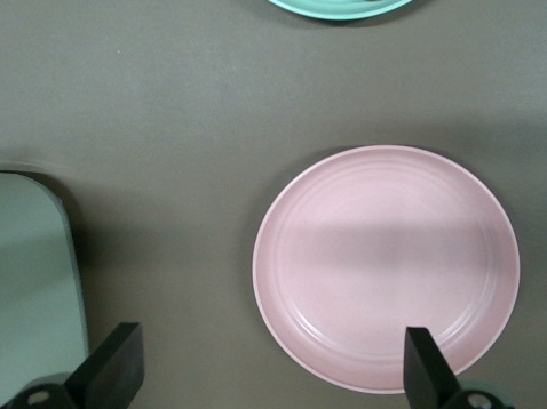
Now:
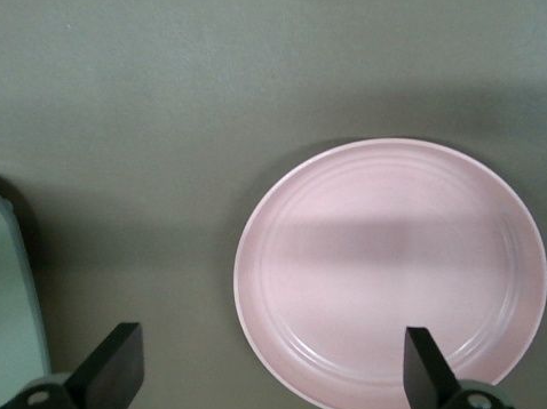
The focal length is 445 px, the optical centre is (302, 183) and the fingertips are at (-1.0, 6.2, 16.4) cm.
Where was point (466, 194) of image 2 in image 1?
[451, 195]
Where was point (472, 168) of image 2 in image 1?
[457, 172]
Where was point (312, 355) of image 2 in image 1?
[320, 337]
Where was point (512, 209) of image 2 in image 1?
[489, 208]
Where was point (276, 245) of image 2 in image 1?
[289, 239]
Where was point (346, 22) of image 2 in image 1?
[349, 50]
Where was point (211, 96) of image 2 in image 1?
[235, 110]
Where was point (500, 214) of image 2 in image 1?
[480, 213]
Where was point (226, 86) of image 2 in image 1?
[248, 102]
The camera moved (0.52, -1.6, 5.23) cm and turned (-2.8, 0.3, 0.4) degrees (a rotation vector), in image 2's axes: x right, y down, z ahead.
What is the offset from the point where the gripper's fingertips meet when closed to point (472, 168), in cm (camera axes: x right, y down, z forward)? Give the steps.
In image 1: (457, 172)
Lens distortion: small
Without the rotation = (457, 172) rotated by (2.8, -0.3, -0.4) degrees = (455, 149)
Shift in y = 149 - 168 = -19 px
Pixels from centre = 149 - 183 = -34 px
Depth = (focal length · move down - pixels from centre · move ahead) / shift = (445 · (-1.6) - (-34) · 5.23) / (-19) = (-712 - (-177.82)) / (-19) = -534.18 / (-19) = 28.1 cm
Right of the camera = (x - centre x) · depth / focal length = (472 - 302) · 28.1 / 445 = 10.7 cm
Down from the camera = (y - centre y) · depth / focal length = (168 - 183) · 28.1 / 445 = -0.9 cm
From the fingertips = (right, down, depth) - fingertips = (10.7, -0.9, 28.1) - (-1.0, 6.2, 16.4) = (11.7, -7.1, 11.7) cm
Between the fingers? no
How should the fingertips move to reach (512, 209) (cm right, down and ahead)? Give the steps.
In image 1: (489, 208)
Lens distortion: small
Without the rotation = (489, 208) rotated by (2.8, -0.3, -0.4) degrees = (486, 185)
Shift in x = 486 - 512 = -26 px
Pixels from centre = 486 - 302 = 184 px
Depth = (focal length · move right - pixels from centre · move ahead) / shift = (445 · 0.52 - 184 · 5.23) / (-26) = (231.4 - 962.32) / (-26) = -730.92 / (-26) = 28.1 cm
Right of the camera = (x - centre x) · depth / focal length = (512 - 302) · 28.1 / 445 = 13.3 cm
Down from the camera = (y - centre y) · depth / focal length = (209 - 183) · 28.1 / 445 = 1.6 cm
From the fingertips = (right, down, depth) - fingertips = (13.3, 1.6, 28.1) - (-1.0, 6.2, 16.4) = (14.3, -4.6, 11.7) cm
Between the fingers? no
